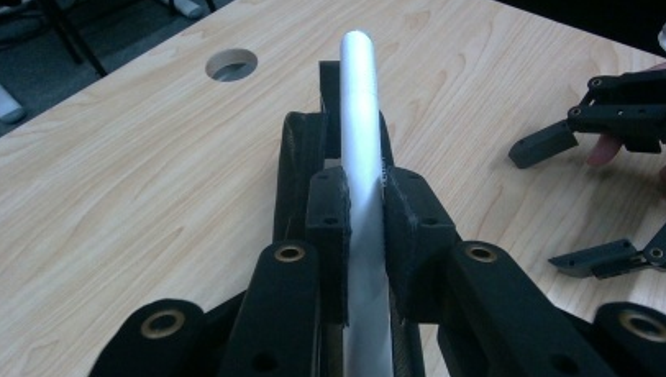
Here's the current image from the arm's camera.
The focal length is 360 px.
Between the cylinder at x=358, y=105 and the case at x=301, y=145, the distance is 3.2 inches.
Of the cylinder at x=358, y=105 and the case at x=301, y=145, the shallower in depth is the cylinder.
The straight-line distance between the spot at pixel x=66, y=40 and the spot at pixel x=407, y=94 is 59.0 inches.
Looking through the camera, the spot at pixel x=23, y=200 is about 10.2 inches away.
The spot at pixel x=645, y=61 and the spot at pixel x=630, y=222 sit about 7.4 inches from each other.
